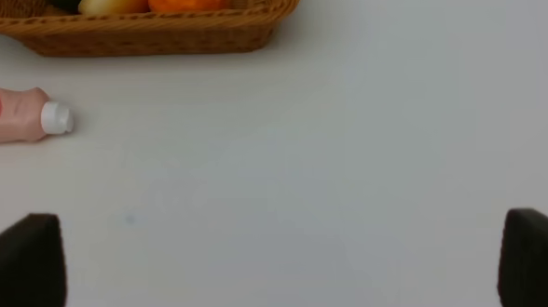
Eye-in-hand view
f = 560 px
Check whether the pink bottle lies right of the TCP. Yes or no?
No
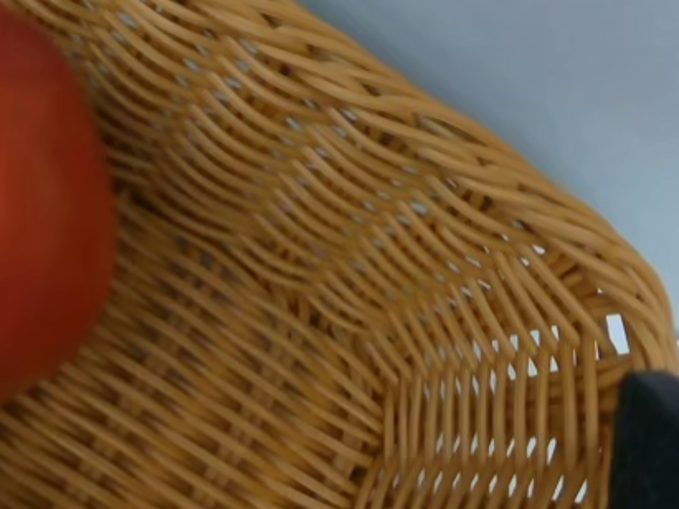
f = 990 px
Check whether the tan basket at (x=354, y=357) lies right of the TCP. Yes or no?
Yes
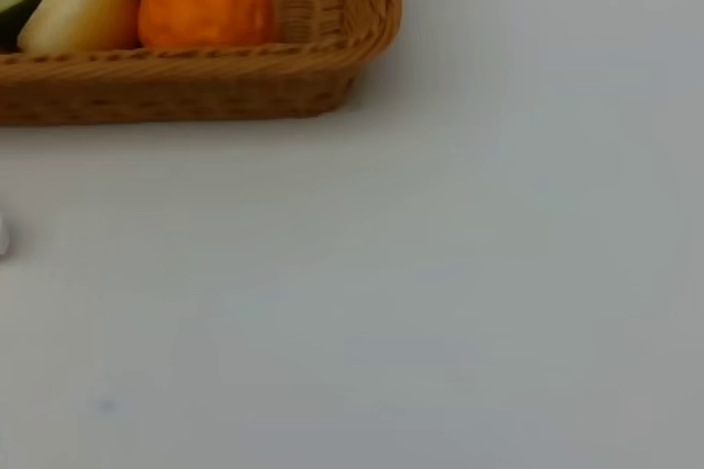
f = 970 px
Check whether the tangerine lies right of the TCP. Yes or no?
No
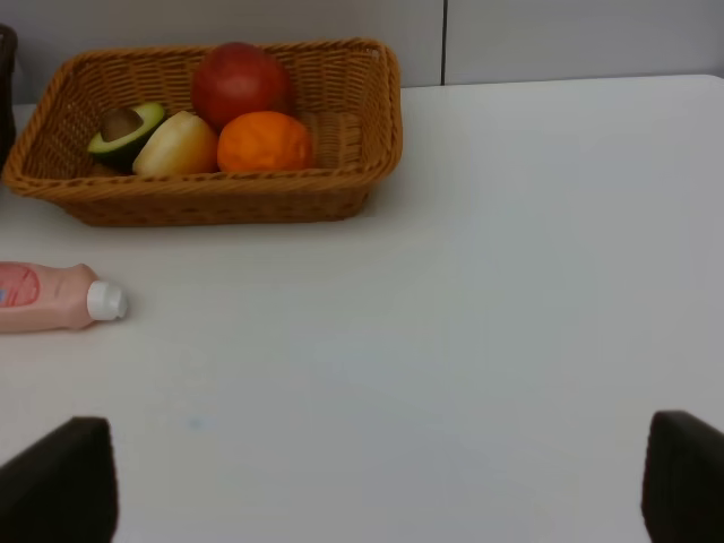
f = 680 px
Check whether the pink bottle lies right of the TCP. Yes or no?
No
